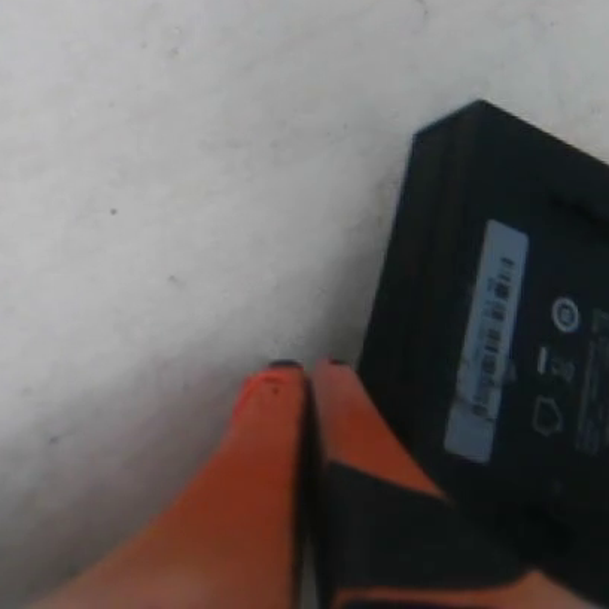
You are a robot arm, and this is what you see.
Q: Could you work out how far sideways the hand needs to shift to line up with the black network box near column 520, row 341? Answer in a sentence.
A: Taken left-right from the claw, the black network box near column 520, row 341 is located 3.4 centimeters to the right.
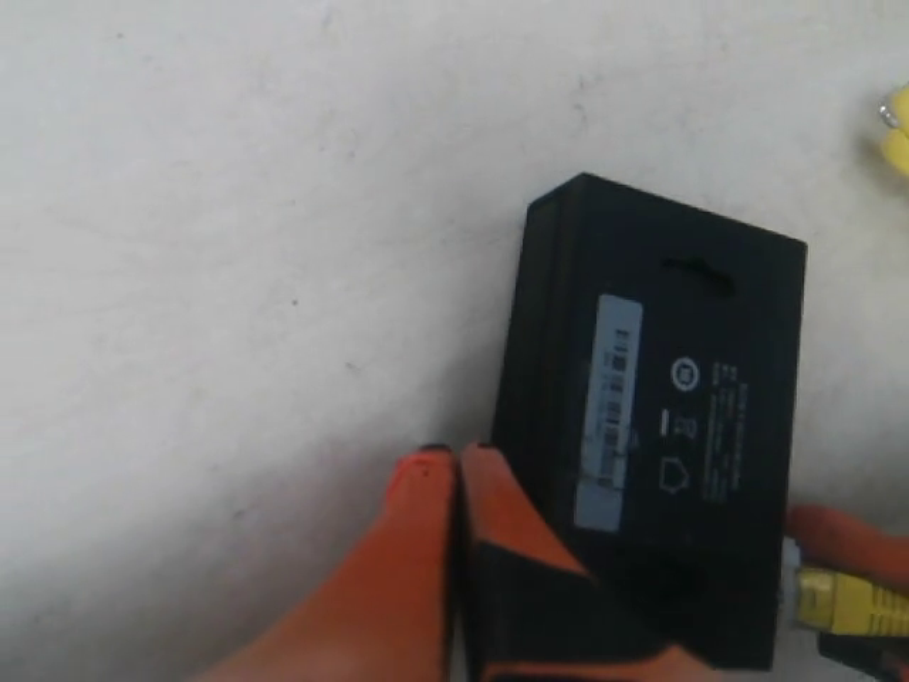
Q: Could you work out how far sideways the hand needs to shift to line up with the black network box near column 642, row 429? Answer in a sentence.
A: Taken left-right from the claw, the black network box near column 642, row 429 is located 3.2 centimeters to the right.
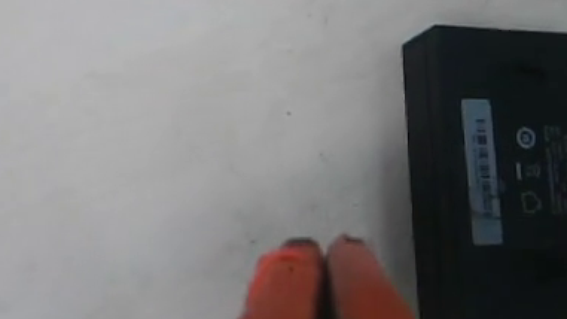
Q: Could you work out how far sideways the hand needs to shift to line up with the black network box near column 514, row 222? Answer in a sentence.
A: Taken left-right from the claw, the black network box near column 514, row 222 is located 5.2 centimeters to the right.
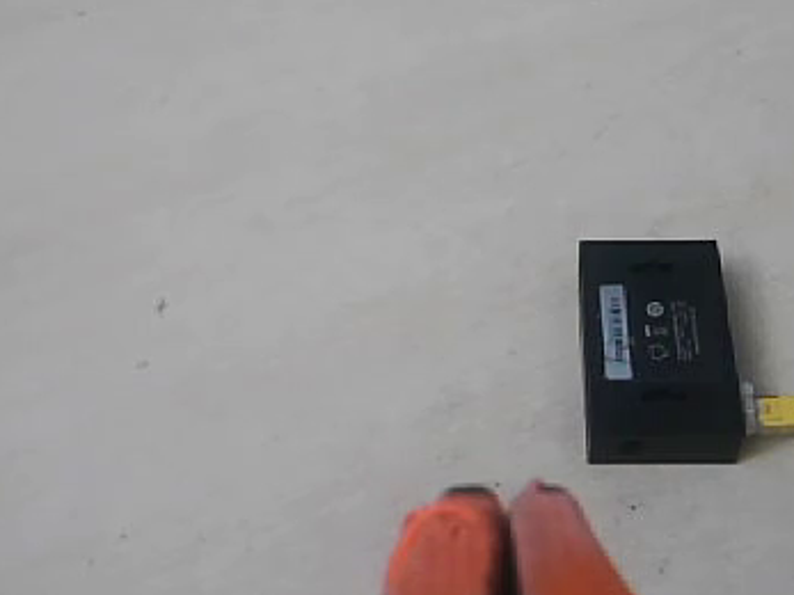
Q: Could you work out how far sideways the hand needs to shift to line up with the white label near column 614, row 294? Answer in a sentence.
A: Taken left-right from the claw, the white label near column 614, row 294 is located 4.2 centimeters to the right.
